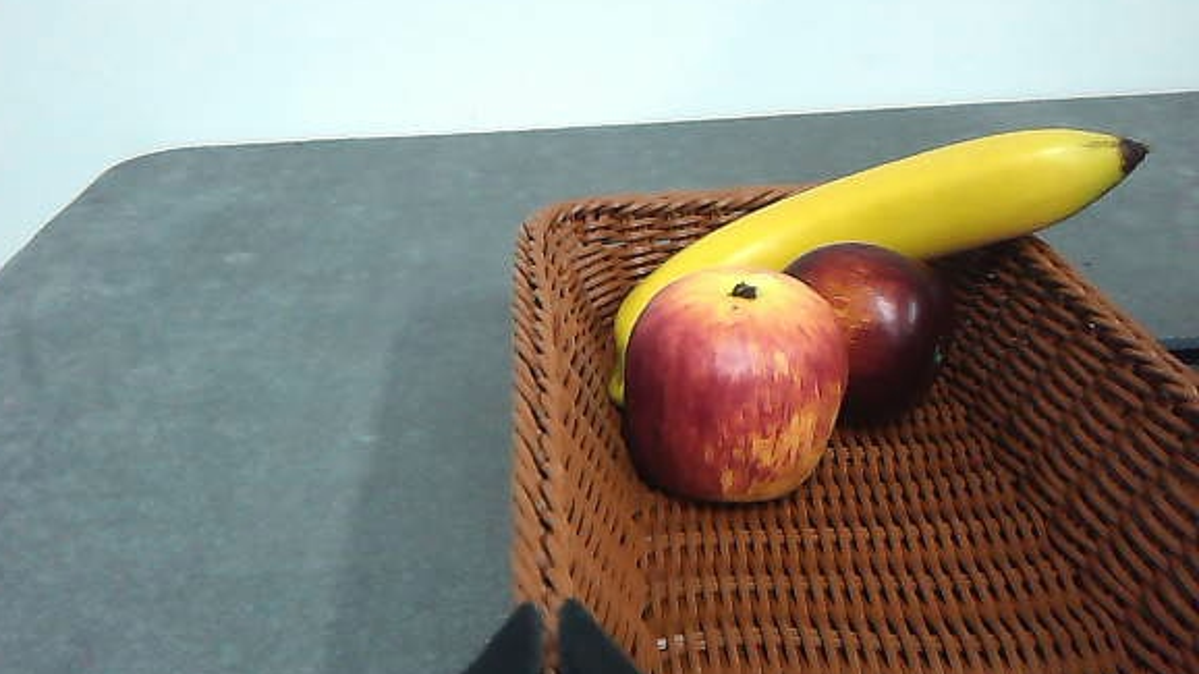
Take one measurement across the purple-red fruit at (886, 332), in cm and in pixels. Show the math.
Real span ≈ 5.6 cm
Endpoints: (851, 246), (912, 394)
Span in the image = √((912 - 851)² + (394 - 246)²) = 160 px
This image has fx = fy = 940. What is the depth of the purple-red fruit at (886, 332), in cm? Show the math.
Distance = focal length × real span / span in the image = 940 × 5.6 / 160 = 32.9 cm
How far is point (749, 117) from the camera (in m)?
0.702
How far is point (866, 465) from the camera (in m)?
0.331
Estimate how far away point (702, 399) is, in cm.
28.0
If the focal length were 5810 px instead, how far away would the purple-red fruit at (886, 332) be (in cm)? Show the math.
Distance = focal length × real span / span in the image = 5810 × 5.6 / 160 = 203.3 cm
